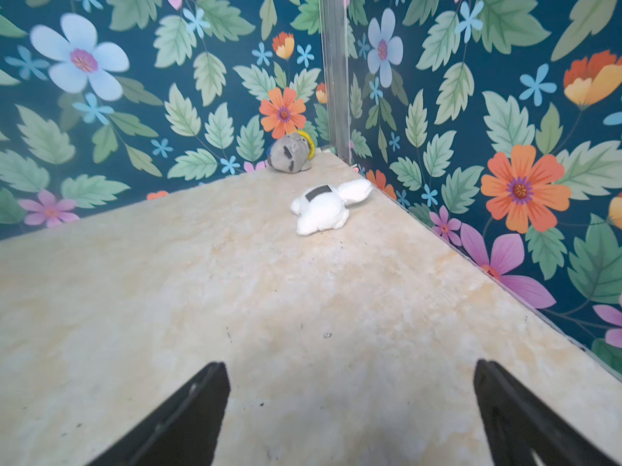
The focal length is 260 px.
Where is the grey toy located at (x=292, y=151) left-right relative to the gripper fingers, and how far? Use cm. Left 8.9 centimetres
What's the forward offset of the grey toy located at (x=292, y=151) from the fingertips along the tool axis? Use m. 0.388 metres
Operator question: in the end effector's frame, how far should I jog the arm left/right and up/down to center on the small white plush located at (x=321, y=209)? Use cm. Left 3.0 centimetres; down 3.9 centimetres
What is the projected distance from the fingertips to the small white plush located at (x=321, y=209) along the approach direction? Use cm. 23.9 centimetres
